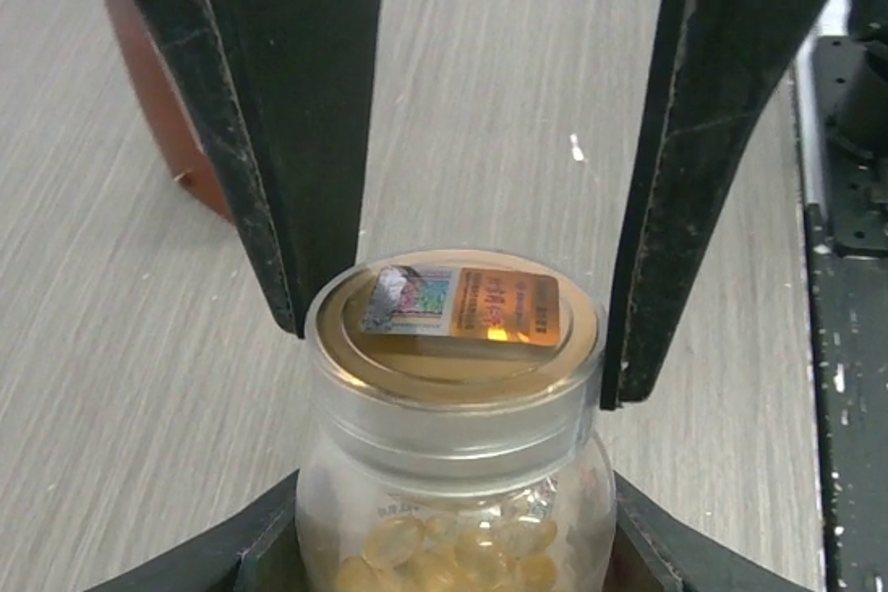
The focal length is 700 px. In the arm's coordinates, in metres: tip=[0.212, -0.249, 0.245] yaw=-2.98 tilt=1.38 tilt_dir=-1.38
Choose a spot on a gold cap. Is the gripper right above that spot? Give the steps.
Gold cap: pixel (459, 334)
Going straight down, the gripper lands at: (451, 477)
Gap right in the image ≈ 0.010 m
Gap up in the image ≈ -0.009 m, after correcting for the viewing angle (in raw pixels, the point is above the landing spot)
Image right, in the arm's axes = (cos(yaw), sin(yaw)) = (cos(-2.98), sin(-2.98)) = (-0.987, -0.161)
Image up, in the arm's axes = (-sin(yaw), cos(yaw)) = (0.161, -0.987)
Move = gap right × image right + gap up × image up = 0.010 × (-0.987, -0.161) + (-0.009) × (0.161, -0.987) = (-0.011, 0.007) m
New position = tip + move = (0.212, -0.249) + (-0.011, 0.007) = (0.201, -0.242) m
Distance to move = √((-0.011)² + 0.007²) = 0.013 m
Lined up (within 0.02 m)? 0.013 < 0.02, so yes
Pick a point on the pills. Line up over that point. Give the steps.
Pills: pixel (452, 568)
Going straight down, the gripper lands at: (451, 477)
Gap right in the image ≈ 0.007 m
Gap up in the image ≈ -0.033 m
Image right, in the arm's axes = (cos(yaw), sin(yaw)) = (cos(-2.98), sin(-2.98)) = (-0.987, -0.161)
Image up, in the arm's axes = (-sin(yaw), cos(yaw)) = (0.161, -0.987)
Move = gap right × image right + gap up × image up = 0.007 × (-0.987, -0.161) + (-0.033) × (0.161, -0.987) = (-0.012, 0.031) m
New position = tip + move = (0.212, -0.249) + (-0.012, 0.031) = (0.200, -0.218) m
Distance to move = √((-0.012)² + 0.031²) = 0.033 m
Already lined up (within 0.02 m)? 0.033 ≥ 0.02, so no
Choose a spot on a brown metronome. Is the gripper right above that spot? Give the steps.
Brown metronome: pixel (161, 114)
Going straight down, the gripper lands at: (451, 477)
Gap right in the image ≈ -0.214 m
Gap up in the image ≈ 0.320 m
Image right, in the arm's axes = (cos(yaw), sin(yaw)) = (cos(-2.98), sin(-2.98)) = (-0.987, -0.161)
Image up, in the arm's axes = (-sin(yaw), cos(yaw)) = (0.161, -0.987)
Move = gap right × image right + gap up × image up = -0.214 × (-0.987, -0.161) + 0.320 × (0.161, -0.987) = (0.263, -0.281) m
New position = tip + move = (0.212, -0.249) + (0.263, -0.281) = (0.475, -0.530) m
Distance to move = √(0.263² + (-0.281)²) = 0.385 m
Lined up (within 0.02 m)? 0.385 ≥ 0.02, so no
